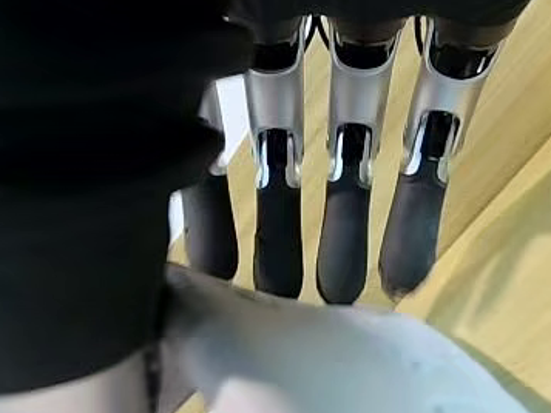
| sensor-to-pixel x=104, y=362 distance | 6 cm |
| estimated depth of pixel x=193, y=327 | 7 cm |
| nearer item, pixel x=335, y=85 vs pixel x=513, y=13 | pixel x=513, y=13 |
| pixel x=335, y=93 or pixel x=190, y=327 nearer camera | pixel x=190, y=327 |
